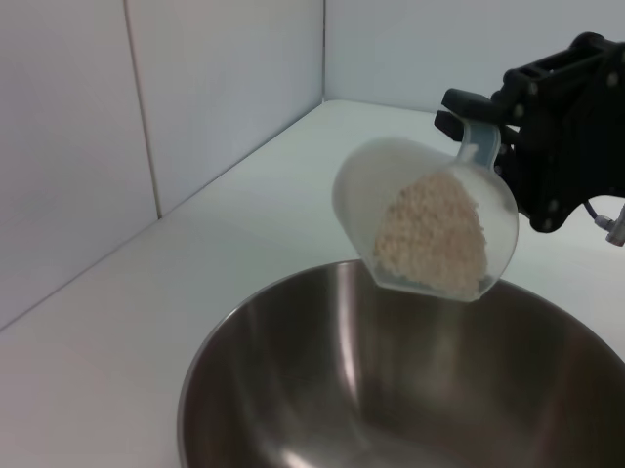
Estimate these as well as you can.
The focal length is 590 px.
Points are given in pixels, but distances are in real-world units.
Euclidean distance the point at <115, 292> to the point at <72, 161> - 11.3 centimeters
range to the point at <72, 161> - 47.9 centimeters
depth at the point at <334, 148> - 73.8 centimeters
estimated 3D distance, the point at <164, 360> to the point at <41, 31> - 24.9 centimeters
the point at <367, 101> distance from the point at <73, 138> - 49.4 centimeters
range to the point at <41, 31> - 42.2 centimeters
